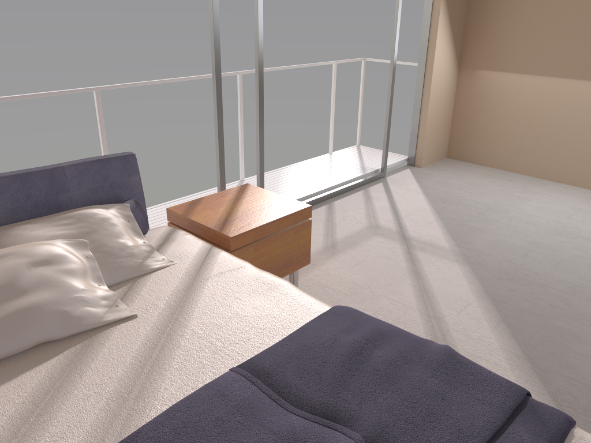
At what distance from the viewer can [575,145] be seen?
5032 millimetres

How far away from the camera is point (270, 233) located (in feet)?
9.14

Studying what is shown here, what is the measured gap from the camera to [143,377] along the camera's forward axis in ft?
5.27

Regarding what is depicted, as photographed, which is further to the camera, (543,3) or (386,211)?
(543,3)

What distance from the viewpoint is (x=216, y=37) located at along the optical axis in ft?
10.7

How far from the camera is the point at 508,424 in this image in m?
1.44

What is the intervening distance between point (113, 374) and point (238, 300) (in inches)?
22.3

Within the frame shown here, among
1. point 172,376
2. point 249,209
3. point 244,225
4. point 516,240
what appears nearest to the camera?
point 172,376

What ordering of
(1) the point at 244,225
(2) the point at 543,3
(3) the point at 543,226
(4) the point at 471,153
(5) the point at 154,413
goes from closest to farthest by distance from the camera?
1. (5) the point at 154,413
2. (1) the point at 244,225
3. (3) the point at 543,226
4. (2) the point at 543,3
5. (4) the point at 471,153

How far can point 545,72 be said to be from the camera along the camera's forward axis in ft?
16.5

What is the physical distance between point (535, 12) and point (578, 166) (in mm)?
1556

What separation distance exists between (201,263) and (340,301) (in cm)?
109

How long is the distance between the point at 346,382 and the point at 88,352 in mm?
863

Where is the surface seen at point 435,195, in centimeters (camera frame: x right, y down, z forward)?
(132, -25, 483)

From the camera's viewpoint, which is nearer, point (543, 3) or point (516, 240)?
point (516, 240)

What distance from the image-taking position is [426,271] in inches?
136

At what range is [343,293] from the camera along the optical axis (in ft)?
10.4

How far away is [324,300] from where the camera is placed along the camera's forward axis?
3.10m

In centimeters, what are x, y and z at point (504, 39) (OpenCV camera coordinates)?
(212, -185, 520)

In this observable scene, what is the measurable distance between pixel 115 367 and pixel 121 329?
214mm

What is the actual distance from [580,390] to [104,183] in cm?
249

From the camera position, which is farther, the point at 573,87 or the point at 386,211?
the point at 573,87

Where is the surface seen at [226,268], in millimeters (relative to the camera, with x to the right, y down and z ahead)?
(-305, 208, 2265)
